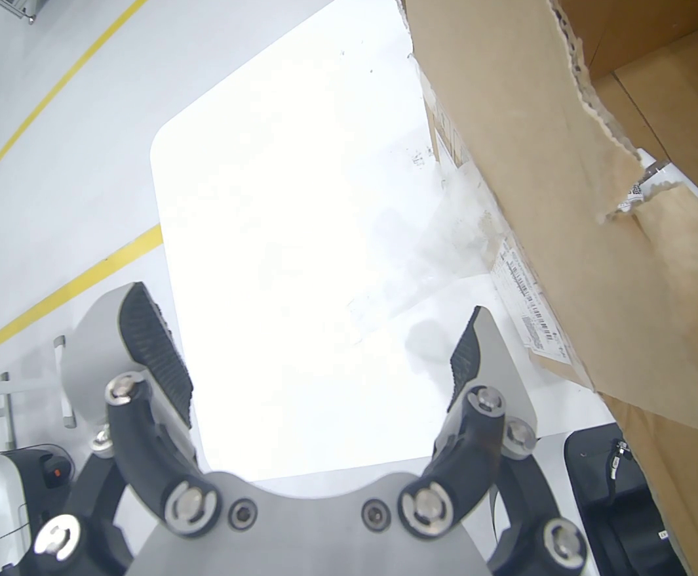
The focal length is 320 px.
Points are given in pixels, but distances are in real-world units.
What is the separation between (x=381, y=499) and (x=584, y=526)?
666 millimetres

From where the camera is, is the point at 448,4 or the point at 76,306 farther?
the point at 76,306

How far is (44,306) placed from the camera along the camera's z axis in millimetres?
1497

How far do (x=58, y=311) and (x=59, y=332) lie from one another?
0.382 ft

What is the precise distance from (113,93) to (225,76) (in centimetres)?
77.2

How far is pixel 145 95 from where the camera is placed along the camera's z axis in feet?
4.54

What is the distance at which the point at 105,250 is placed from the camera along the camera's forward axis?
54.07 inches

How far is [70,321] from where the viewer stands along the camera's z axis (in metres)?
1.41

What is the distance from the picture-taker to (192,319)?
1.457ft

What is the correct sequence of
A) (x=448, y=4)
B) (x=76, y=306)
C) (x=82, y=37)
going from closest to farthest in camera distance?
(x=448, y=4) → (x=76, y=306) → (x=82, y=37)

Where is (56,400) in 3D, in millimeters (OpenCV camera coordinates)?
(-1524, 590, 1400)

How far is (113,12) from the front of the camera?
1.55m

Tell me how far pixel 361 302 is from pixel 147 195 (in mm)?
1399

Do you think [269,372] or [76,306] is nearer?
[269,372]

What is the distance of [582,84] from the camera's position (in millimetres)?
83

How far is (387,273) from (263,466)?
0.29 m

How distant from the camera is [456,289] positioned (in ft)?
1.13

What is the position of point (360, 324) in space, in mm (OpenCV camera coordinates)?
(13, 43, 372)

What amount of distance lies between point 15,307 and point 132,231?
44.26 inches

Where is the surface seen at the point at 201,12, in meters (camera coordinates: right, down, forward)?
(-0.673, -1.280, 1.323)

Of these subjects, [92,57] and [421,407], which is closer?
[421,407]

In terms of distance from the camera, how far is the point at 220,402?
1.365ft

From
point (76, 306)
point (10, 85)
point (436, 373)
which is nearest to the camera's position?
point (436, 373)
